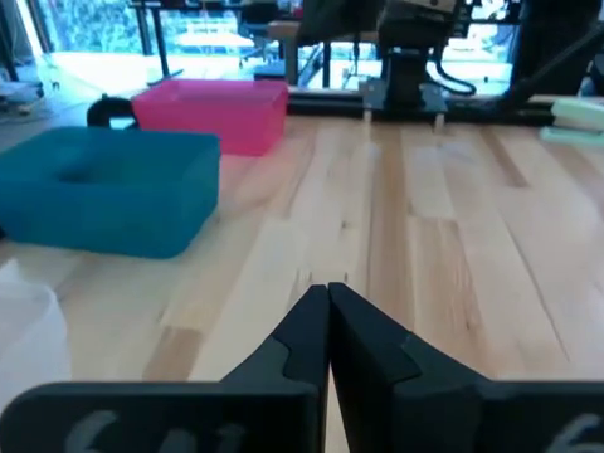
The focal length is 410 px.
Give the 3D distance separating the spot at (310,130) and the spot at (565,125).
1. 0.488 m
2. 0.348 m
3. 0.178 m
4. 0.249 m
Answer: 2
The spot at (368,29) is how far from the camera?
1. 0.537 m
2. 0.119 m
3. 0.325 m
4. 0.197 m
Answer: 3
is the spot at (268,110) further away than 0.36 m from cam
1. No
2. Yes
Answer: 2
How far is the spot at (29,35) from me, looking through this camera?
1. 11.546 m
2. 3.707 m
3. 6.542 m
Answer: 2
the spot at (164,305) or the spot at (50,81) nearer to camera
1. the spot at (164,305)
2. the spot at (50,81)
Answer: 1
